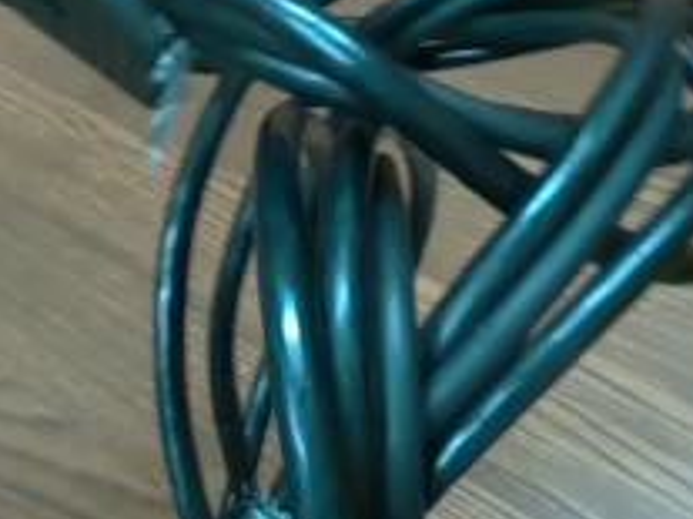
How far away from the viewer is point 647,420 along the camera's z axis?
1.583 ft

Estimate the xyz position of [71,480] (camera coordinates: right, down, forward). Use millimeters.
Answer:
(-128, 102, 518)

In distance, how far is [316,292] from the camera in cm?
10.2

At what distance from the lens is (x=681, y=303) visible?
0.516 metres

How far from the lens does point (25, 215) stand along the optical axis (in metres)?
0.632

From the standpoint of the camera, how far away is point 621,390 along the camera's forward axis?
49.3cm

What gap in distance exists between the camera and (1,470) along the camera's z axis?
529 millimetres

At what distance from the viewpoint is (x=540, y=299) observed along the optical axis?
10.3cm

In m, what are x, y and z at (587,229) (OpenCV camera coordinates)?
(0.023, -0.003, 0.105)

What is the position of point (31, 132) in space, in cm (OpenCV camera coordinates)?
(-19.7, -8.0, 67.7)

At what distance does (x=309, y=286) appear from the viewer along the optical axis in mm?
103

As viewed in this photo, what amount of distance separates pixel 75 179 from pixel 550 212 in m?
0.570

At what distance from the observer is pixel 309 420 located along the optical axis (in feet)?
0.313
